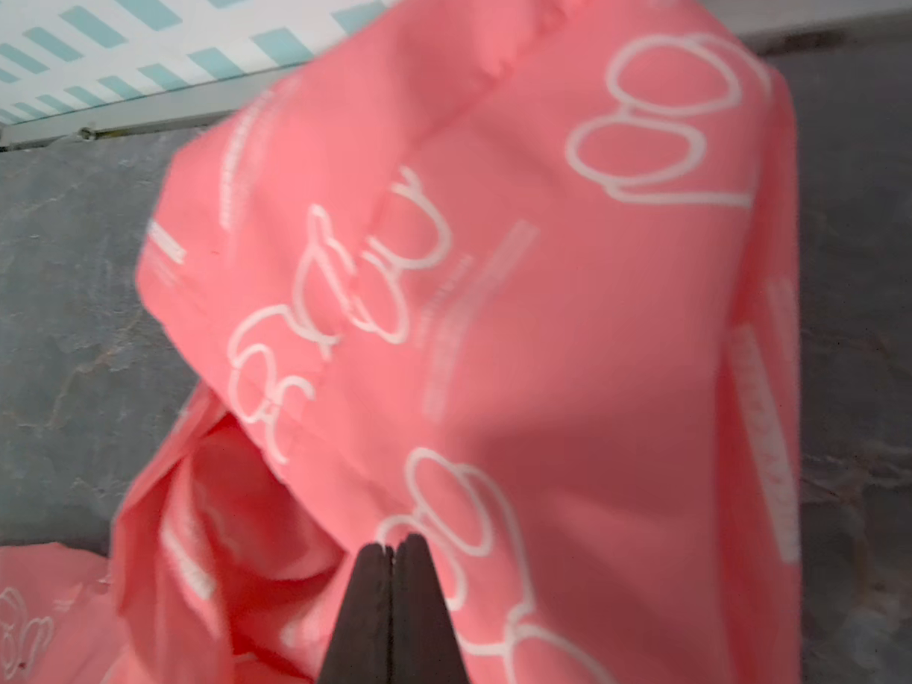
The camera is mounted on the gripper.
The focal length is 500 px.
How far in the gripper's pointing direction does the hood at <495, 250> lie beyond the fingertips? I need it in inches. Something like 1.4 in.
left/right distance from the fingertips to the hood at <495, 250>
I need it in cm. Looks like 2.2 cm right.
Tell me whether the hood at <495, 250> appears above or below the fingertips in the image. The hood at <495, 250> appears above the fingertips in the image.
